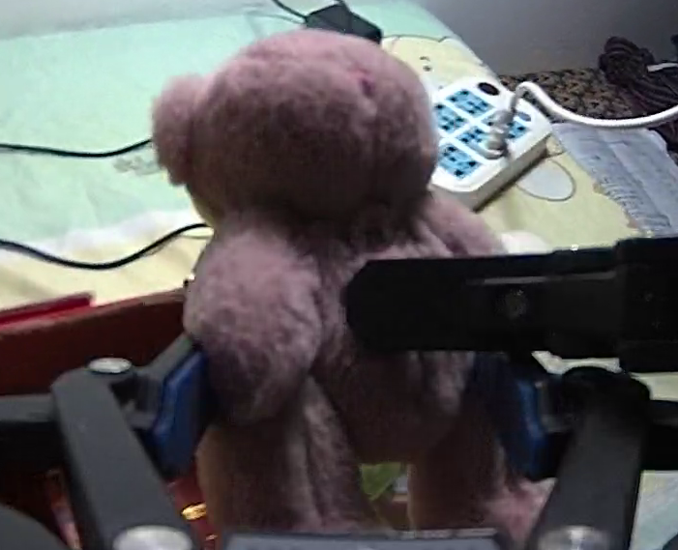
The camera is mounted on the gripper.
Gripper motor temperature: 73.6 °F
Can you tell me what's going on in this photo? A pink plush bear is between the blue-padded jaws of a black gripper, with a pale patterned cloth, cables and a power strip behind it.
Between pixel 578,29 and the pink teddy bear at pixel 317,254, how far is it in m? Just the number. 1.002
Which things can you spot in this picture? Pink teddy bear, power strip, cables, black and blue gripper, patterned cloth
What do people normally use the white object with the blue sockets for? Plugging in several electrical devices
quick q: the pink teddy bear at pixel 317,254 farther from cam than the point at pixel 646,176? no
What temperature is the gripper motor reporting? 73.6 °F
